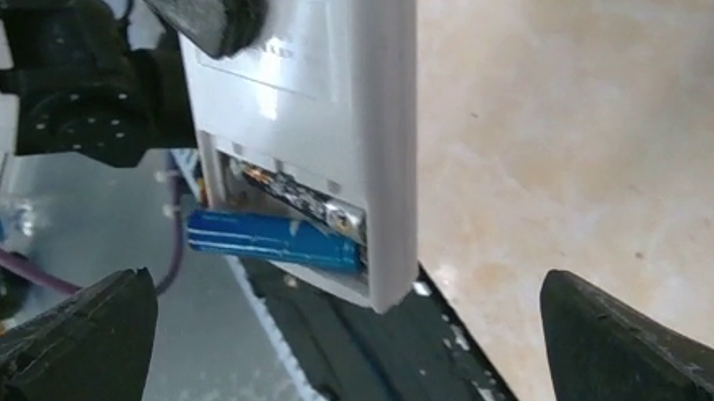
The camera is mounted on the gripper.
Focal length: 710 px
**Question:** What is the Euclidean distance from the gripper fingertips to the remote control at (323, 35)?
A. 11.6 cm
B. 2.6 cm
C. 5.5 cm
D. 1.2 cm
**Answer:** C

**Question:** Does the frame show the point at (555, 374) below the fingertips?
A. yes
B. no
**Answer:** A

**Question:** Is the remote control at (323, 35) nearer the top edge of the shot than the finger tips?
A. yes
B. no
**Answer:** A

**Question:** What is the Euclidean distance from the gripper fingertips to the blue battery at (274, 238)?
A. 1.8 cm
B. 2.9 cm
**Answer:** A

